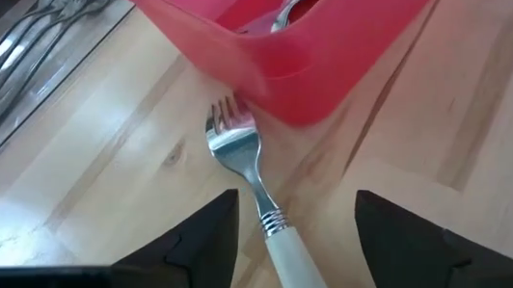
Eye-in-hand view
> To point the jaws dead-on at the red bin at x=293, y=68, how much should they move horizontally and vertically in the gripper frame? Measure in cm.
left by 0.2, up by 4.5
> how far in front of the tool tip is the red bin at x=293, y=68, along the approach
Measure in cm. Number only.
1.2
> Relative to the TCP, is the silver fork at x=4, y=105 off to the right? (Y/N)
N.
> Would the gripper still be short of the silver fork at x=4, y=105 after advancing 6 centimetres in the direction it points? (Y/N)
Y.
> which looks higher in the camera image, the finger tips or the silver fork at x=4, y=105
The silver fork at x=4, y=105.
